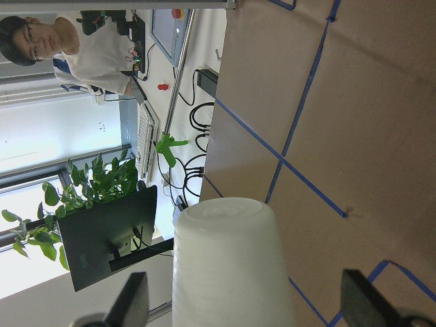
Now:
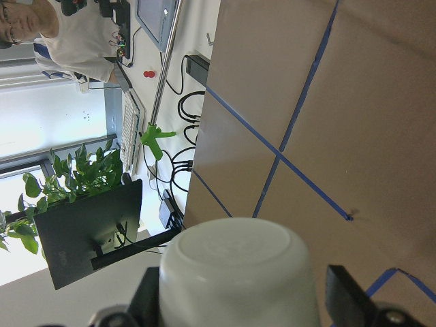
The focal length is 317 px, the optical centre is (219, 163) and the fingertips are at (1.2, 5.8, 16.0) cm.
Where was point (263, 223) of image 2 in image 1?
[248, 200]
